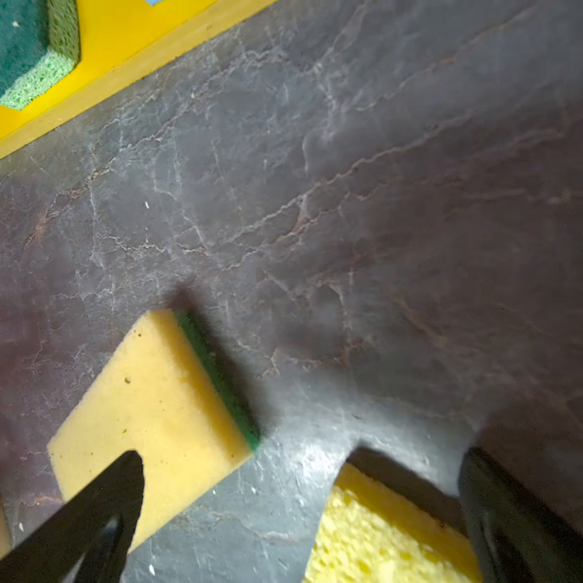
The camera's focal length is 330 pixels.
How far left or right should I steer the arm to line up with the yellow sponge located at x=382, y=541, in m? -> Looks like 0.027 m to the right.
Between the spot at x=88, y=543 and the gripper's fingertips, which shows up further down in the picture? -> In the picture, the spot at x=88, y=543 appears further down.
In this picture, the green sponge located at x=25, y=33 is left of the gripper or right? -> Left, judging by the image.
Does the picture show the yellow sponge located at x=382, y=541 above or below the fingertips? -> The yellow sponge located at x=382, y=541 appears below the fingertips in the picture.
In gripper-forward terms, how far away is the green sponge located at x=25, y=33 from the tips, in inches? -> The green sponge located at x=25, y=33: 5.0 in.
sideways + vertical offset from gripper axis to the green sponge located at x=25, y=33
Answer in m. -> Move the gripper 0.125 m to the left and 0.117 m up.
